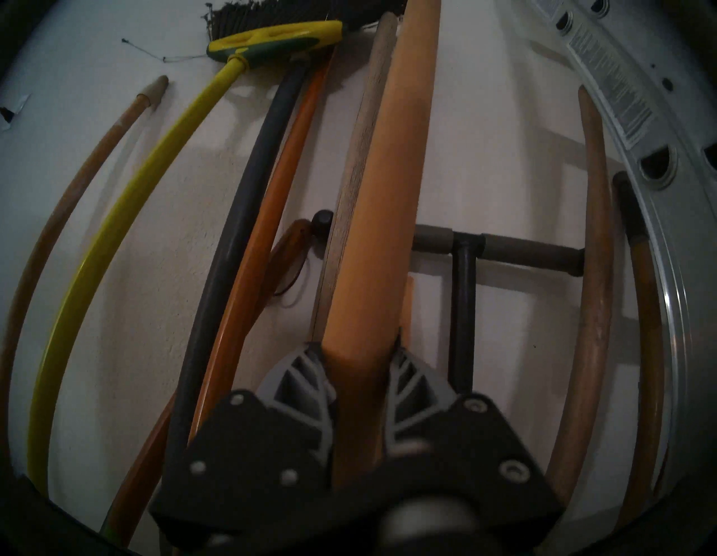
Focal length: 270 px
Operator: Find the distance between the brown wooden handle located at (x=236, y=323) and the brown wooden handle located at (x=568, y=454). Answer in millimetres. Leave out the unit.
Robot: 310
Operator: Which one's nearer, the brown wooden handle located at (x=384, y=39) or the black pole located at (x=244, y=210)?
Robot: black pole
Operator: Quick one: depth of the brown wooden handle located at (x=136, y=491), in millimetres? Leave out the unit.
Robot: 198
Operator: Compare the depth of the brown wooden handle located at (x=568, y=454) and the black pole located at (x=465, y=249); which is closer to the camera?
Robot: brown wooden handle
